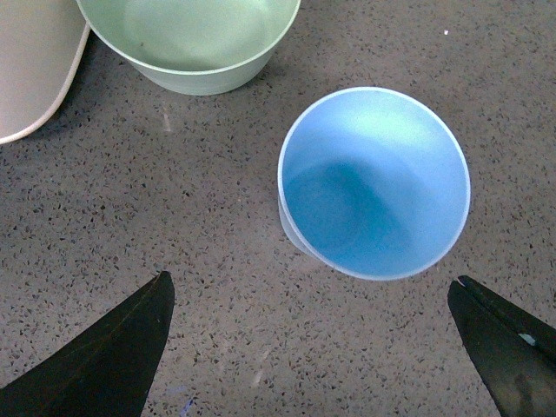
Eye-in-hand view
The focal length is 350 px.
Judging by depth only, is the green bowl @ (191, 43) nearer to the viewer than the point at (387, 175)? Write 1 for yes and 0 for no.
0
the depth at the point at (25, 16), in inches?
6.0 inches.
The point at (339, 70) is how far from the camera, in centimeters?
23.7 centimeters.
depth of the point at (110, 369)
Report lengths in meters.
0.070 meters.
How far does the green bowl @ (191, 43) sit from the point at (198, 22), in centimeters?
1.7 centimeters.
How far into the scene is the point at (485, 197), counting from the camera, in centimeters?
23.2 centimeters.
